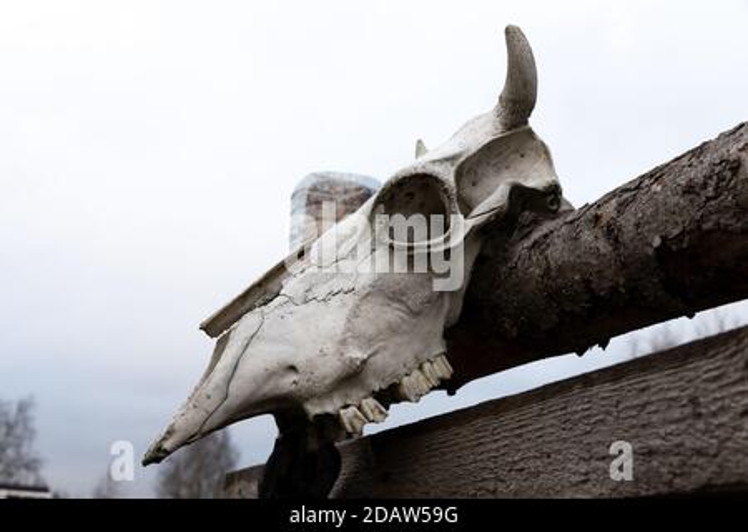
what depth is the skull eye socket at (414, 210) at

117.3 centimetres

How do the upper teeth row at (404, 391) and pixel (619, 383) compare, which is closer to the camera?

Pixel (619, 383)

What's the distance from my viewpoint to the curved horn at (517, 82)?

117.1 centimetres

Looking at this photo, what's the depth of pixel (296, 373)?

105.6 centimetres

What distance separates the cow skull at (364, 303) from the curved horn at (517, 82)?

24.7 centimetres

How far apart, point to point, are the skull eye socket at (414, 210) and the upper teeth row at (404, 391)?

17.6 centimetres

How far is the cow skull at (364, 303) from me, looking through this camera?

109.8 centimetres

